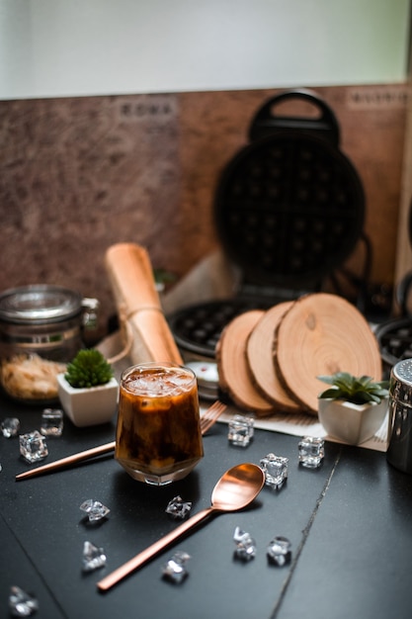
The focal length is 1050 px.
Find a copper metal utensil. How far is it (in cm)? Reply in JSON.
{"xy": [109, 448], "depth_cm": 92.7}
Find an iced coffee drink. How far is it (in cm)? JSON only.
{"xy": [158, 422], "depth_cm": 85.0}
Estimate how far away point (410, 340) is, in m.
1.100
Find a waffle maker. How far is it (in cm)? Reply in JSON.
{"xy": [280, 217], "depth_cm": 125.3}
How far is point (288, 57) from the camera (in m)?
1.295
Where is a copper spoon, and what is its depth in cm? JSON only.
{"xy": [221, 500], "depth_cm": 85.4}
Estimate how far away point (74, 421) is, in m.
0.967
